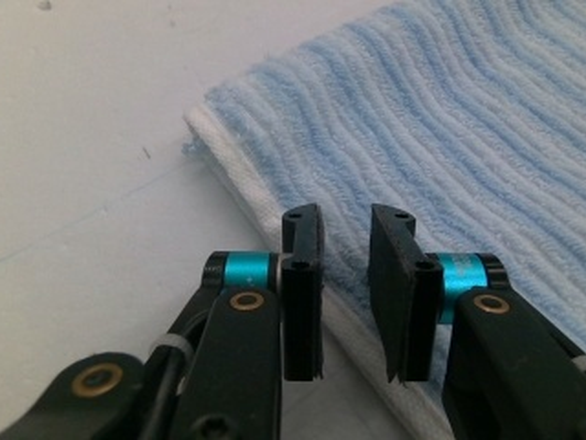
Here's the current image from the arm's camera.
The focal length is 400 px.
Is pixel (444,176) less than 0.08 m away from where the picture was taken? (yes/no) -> No.
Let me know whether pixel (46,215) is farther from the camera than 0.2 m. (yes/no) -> No.
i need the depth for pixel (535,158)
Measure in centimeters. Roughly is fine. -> About 12 cm.
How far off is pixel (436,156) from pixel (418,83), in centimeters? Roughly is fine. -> About 3 cm.
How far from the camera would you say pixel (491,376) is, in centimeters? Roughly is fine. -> About 6 cm.
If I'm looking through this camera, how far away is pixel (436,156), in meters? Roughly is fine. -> About 0.12 m.
